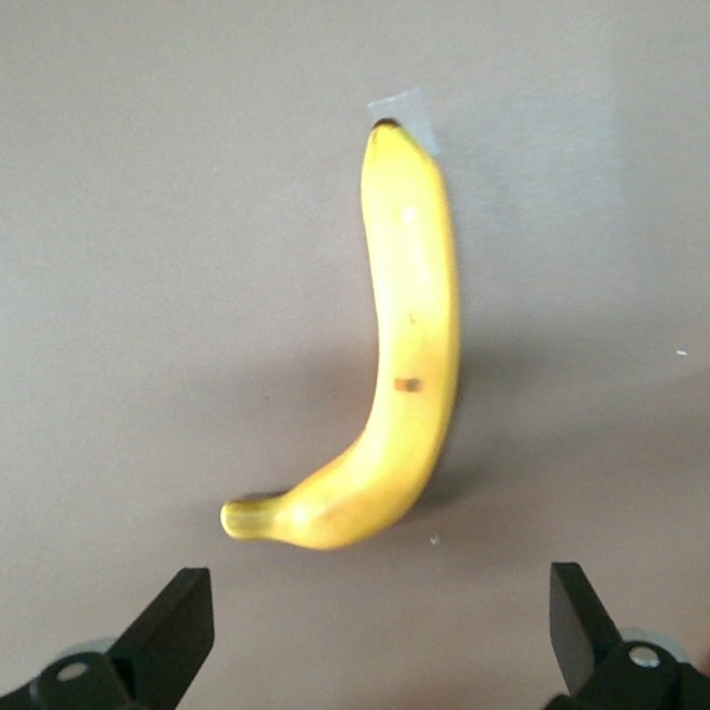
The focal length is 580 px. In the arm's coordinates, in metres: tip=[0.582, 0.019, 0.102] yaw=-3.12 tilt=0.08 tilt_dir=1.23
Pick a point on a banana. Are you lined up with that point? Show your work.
Banana: at (351, 499)
Spot straight below the gripper: (400, 482)
Offset right in the image ≈ -0.020 m
Offset up in the image ≈ -0.008 m
Image right, in the arm's axes = (cos(yaw), sin(yaw)) = (cos(-3.12), sin(-3.12)) = (-1.000, -0.022)
Image up, in the arm's axes = (-sin(yaw), cos(yaw)) = (0.022, -1.000)
Move = offset right × image right + offset up × image up = -0.020 × (-1.000, -0.022) + (-0.008) × (0.022, -1.000) = (0.020, 0.008) m
New position = tip + move = (0.582, 0.019) + (0.020, 0.008) = (0.602, 0.027) m
Distance to move = √(0.020² + 0.008²) = 0.022 m
Lined up (within 0.02 m)? 0.022 ≥ 0.02, so no
